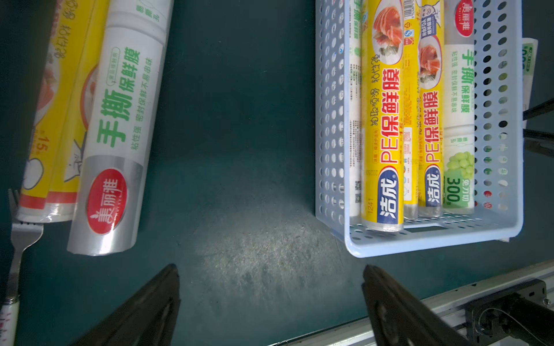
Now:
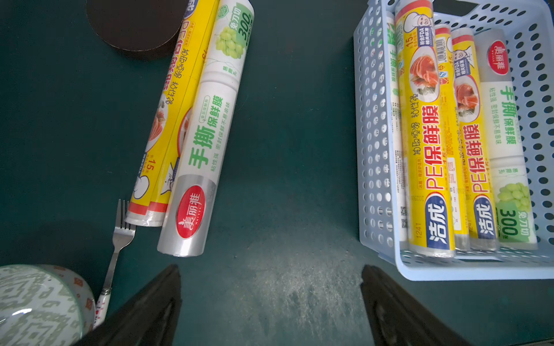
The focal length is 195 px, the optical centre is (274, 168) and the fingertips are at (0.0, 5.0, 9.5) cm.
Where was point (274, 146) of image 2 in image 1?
[220, 115]
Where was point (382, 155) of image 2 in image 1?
[338, 127]
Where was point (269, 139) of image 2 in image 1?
[214, 106]
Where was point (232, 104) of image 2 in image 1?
[156, 60]
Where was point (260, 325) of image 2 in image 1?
[211, 308]
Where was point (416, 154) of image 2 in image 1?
[373, 125]
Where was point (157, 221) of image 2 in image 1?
[65, 214]
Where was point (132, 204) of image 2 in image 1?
[23, 196]
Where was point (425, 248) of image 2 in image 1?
[375, 224]
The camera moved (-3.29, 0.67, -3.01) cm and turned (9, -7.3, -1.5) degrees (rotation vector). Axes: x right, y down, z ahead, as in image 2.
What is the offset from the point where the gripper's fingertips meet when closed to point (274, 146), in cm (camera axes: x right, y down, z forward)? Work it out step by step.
Match in image 1: (220, 115)
Lens distortion: small
Without the rotation = (220, 115) rotated by (-9, 7.3, 1.5) degrees = (248, 147)
Disparity in x = 248 − 274 = -26 px
Pixels from centre = 248 − 274 = -26 px
Depth = (focal length × move right − pixels from centre × move ahead) / disparity = (195 × (-3.29) − (-26) × (-3.01)) / (-26) = (-641.55 − 78.26) / (-26) = -719.81 / (-26) = 27.7 cm
Right of the camera ≈ 0.1 cm
Down from the camera ≈ -2.9 cm
From the fingertips = (right, down, depth) − fingertips = (0.1, -2.9, 27.7) − (0.0, 5.0, 9.5) = (0.1, -7.9, 18.2) cm
Would the fingertips close on that exact spot? no
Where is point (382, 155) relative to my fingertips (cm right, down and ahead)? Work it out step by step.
Match in image 1: (338, 127)
Lens distortion: small
Without the rotation = (338, 127) rotated by (-9, 7.3, 1.5) degrees = (366, 159)
Disparity in x = 366 − 382 = -16 px
Pixels from centre = 366 − 274 = 92 px
Depth = (focal length × move right − pixels from centre × move ahead) / disparity = (195 × (-3.29) − 92 × (-3.01)) / (-16) = (-641.55 − (-276.92)) / (-16) = -364.63 / (-16) = 22.8 cm
Right of the camera ≈ 12.7 cm
Down from the camera ≈ -1.3 cm
From the fingertips = (right, down, depth) − fingertips = (12.7, -1.3, 22.8) − (0.0, 5.0, 9.5) = (12.7, -6.3, 13.3) cm
Would the fingertips close on that exact spot? no
